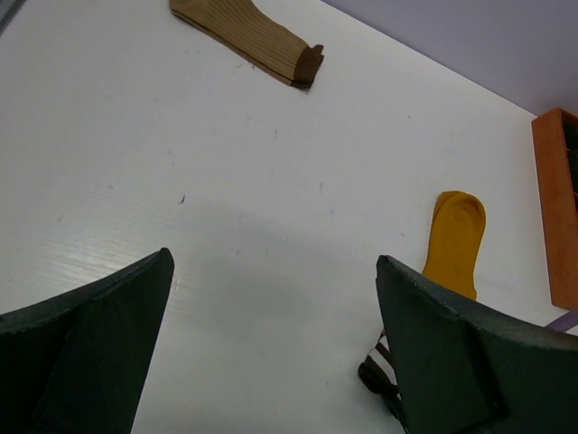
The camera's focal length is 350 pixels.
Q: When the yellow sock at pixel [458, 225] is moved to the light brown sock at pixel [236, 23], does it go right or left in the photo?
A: Left
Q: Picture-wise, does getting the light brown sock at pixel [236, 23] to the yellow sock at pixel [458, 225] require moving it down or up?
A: Down
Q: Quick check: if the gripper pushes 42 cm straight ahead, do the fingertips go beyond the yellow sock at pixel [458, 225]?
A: Yes
